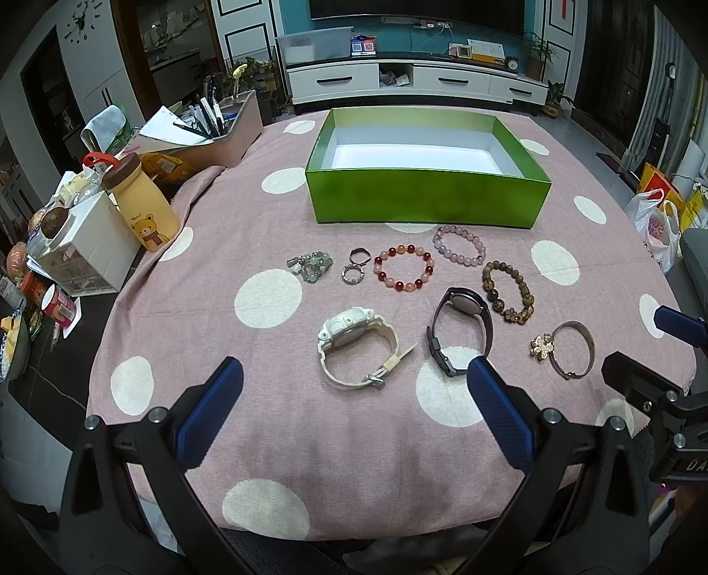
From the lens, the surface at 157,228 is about 30.2 cm away.
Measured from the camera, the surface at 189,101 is 238.6 cm away.
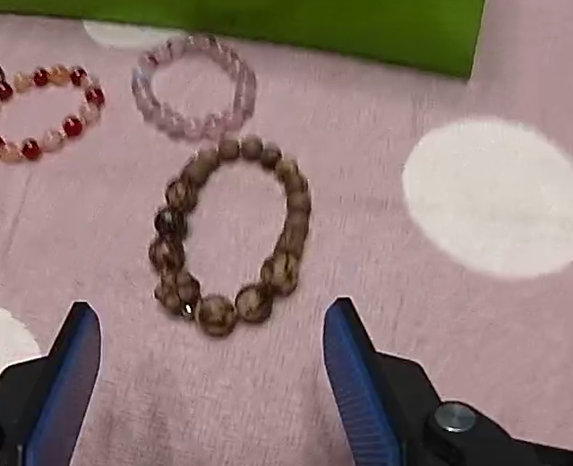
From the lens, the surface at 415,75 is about 21.9 cm away.
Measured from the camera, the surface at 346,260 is 17.5 cm away.
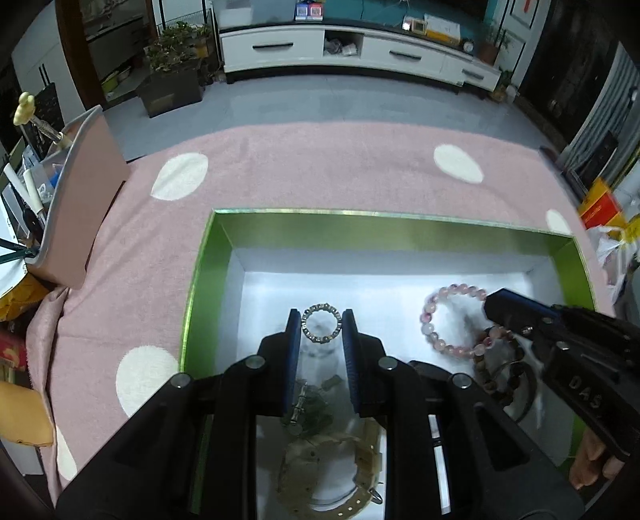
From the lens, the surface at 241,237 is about 13.1 cm away.
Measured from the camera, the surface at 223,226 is 12.1 cm away.
